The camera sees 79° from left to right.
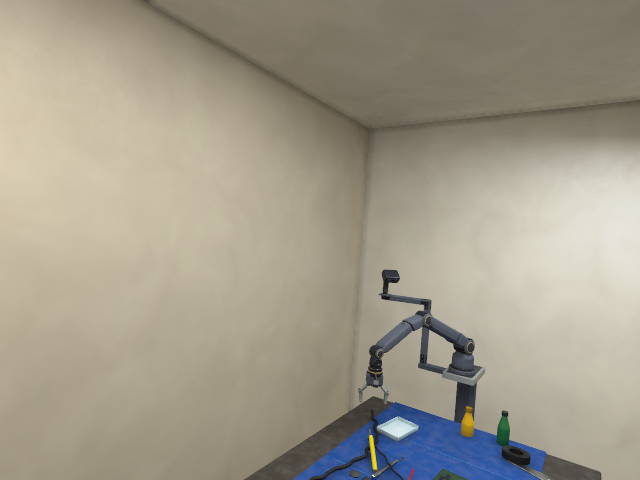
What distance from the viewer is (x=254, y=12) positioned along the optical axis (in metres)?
1.686

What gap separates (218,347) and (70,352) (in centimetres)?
75.7

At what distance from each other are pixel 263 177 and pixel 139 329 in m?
1.077

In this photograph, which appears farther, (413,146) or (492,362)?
(413,146)

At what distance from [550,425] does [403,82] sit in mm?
2369

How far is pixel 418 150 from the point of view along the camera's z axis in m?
3.091

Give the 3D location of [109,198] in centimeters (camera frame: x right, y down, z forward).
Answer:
(-86.5, -17.0, 159.8)

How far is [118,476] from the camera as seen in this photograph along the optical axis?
1.713 m

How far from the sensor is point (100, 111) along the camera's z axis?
1.547m

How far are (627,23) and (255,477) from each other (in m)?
2.283

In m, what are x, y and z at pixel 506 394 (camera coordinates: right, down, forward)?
(1.282, 1.062, 2.675)

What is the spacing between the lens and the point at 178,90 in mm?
1823

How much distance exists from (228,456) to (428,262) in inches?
74.96

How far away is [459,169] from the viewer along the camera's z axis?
290.3 cm

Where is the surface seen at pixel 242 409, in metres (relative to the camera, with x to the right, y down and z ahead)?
(-0.461, 1.009, 2.316)

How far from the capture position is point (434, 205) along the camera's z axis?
3.003 metres

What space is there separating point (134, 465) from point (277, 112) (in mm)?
1998

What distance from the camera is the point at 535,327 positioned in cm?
258.8

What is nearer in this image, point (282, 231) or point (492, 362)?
point (282, 231)

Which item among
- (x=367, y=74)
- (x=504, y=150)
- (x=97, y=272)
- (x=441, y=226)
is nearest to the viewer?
(x=97, y=272)

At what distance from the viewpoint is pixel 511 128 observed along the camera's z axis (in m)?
2.709

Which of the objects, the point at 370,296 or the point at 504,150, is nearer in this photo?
the point at 504,150

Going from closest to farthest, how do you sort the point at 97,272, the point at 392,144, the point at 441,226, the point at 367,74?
1. the point at 97,272
2. the point at 367,74
3. the point at 441,226
4. the point at 392,144
